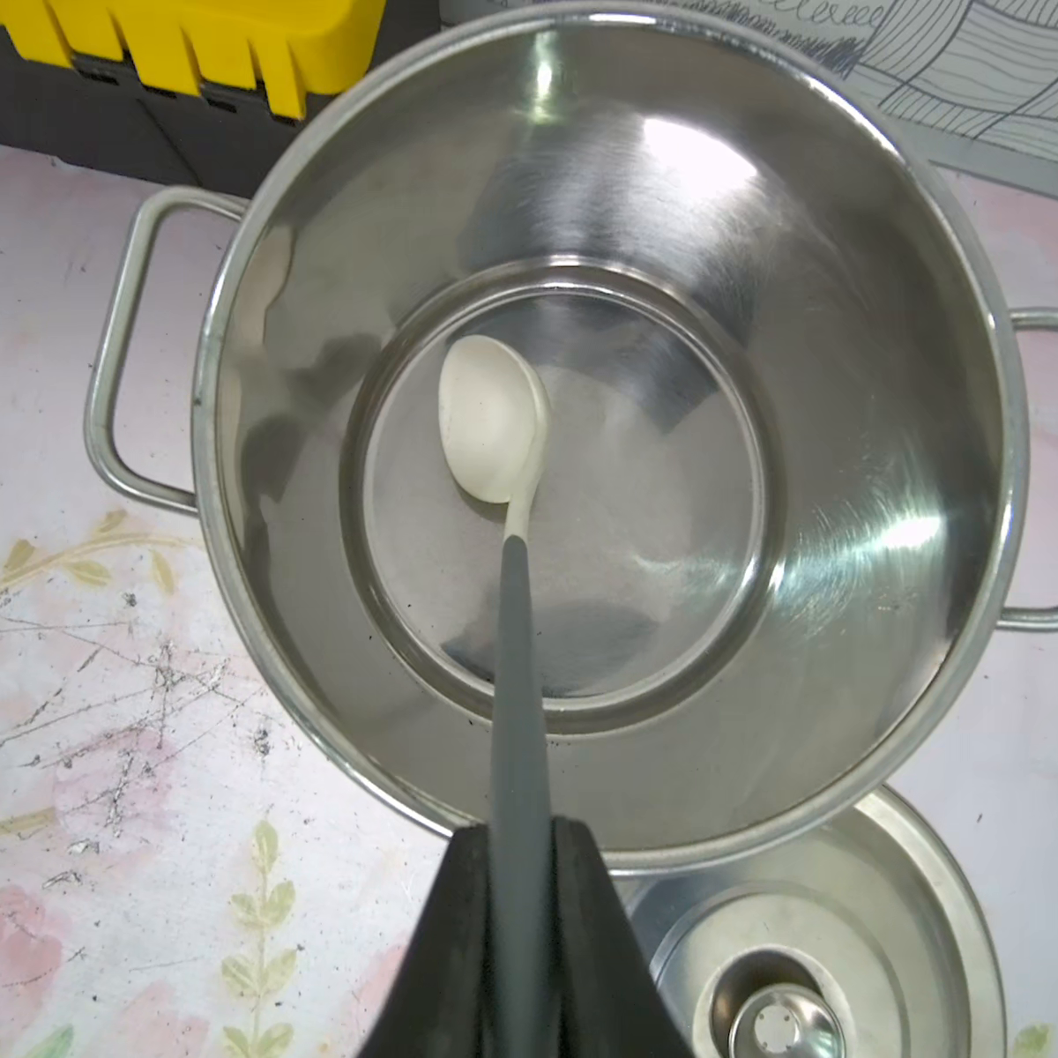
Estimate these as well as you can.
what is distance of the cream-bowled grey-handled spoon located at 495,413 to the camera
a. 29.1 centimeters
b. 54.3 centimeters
a
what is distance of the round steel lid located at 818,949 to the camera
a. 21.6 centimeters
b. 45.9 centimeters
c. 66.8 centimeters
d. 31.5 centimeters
d
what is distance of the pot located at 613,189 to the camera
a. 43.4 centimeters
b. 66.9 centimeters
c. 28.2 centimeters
c
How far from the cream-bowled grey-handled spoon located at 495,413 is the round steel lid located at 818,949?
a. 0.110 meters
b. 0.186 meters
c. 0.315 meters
c
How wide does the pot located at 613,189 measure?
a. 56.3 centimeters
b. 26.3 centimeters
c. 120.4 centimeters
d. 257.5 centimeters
b
